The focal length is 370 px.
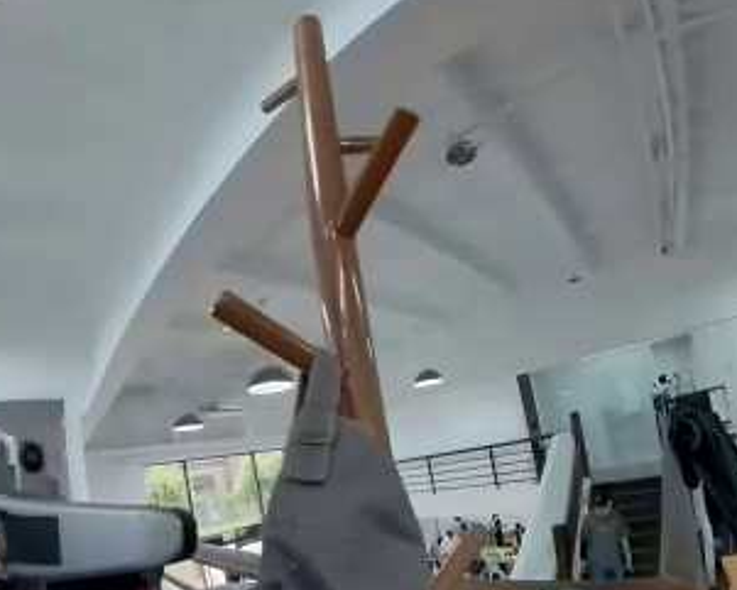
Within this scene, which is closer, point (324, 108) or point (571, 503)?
point (324, 108)

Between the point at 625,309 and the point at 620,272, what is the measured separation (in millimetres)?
423

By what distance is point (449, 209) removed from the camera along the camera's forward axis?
2.981 m

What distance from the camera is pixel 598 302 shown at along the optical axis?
3.857 meters

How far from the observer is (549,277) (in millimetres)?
4005

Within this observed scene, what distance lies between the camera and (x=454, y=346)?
4885mm

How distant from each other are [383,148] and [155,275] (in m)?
1.519

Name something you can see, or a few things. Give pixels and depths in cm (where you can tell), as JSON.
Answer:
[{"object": "rack", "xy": [334, 255], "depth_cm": 27.5}, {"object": "cap", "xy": [346, 574]}]

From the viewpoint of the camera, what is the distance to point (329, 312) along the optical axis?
0.864 feet

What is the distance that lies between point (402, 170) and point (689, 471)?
2.390 meters

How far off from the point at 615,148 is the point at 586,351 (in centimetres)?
234.2

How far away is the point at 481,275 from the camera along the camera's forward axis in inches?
153.82

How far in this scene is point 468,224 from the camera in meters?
3.157

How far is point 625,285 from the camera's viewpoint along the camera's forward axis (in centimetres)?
369.7

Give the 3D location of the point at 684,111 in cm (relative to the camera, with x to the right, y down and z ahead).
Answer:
(191.2, -132.4, 192.1)

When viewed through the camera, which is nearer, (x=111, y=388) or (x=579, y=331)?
(x=111, y=388)

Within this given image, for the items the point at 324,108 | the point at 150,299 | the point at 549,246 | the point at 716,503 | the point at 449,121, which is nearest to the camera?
the point at 324,108

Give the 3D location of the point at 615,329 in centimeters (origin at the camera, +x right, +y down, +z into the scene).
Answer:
(275.7, 24.3, 368.7)
